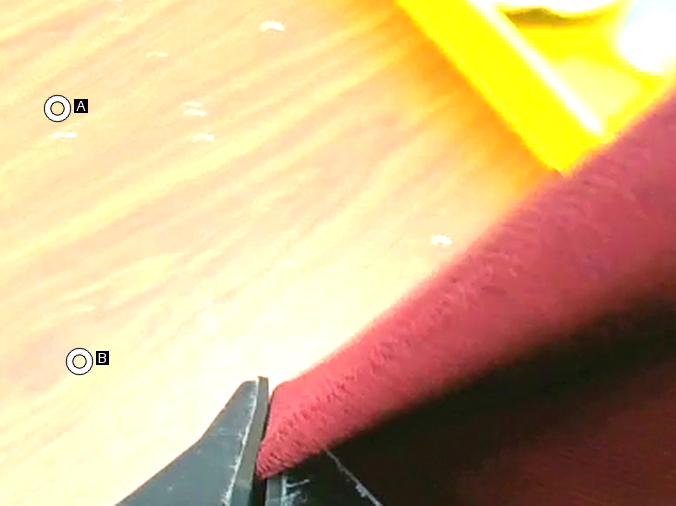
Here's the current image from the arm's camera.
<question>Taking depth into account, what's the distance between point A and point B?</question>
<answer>6.5 inches</answer>
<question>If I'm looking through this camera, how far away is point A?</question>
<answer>16.6 inches</answer>
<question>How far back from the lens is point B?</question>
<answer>14.2 inches</answer>
